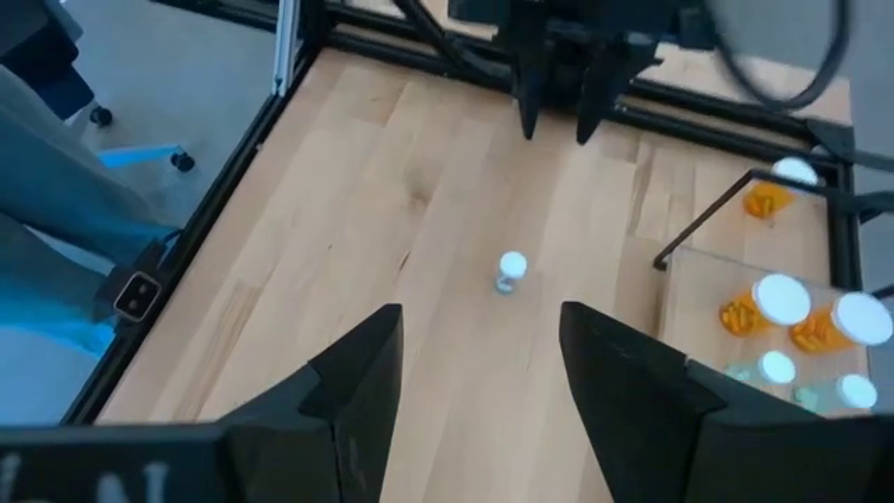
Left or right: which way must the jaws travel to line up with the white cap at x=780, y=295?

Right

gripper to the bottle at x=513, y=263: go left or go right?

Right

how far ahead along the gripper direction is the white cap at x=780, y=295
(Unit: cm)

25.7 centimetres

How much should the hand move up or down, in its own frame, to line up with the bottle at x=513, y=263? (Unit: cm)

12.1 centimetres down

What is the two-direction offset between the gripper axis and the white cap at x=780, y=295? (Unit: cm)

28.6 centimetres to the right, 12.3 centimetres down

